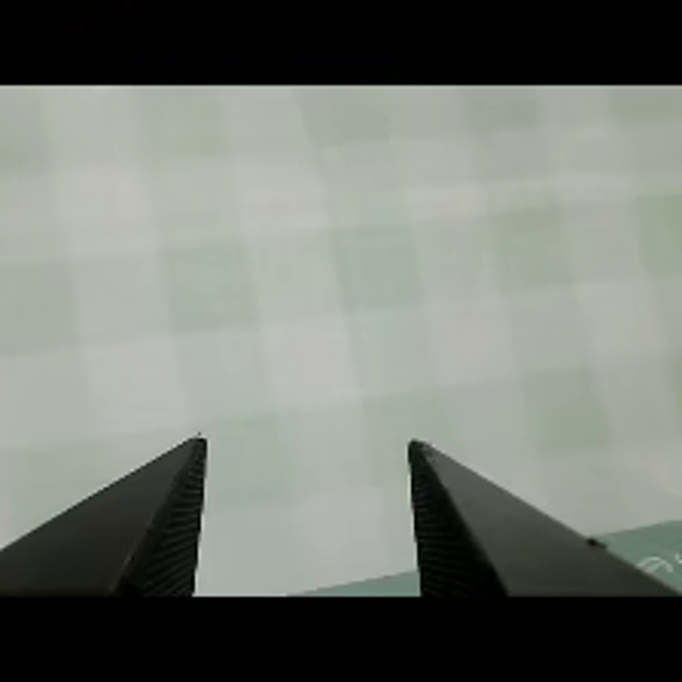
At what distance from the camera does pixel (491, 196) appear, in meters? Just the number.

0.356

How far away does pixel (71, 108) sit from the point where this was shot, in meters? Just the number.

0.326

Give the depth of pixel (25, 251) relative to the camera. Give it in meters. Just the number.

0.316

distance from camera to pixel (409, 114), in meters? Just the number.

0.353

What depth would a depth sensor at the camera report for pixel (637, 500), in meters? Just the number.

0.348

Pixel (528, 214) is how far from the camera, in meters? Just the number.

0.357

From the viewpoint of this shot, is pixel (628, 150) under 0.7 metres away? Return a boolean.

true

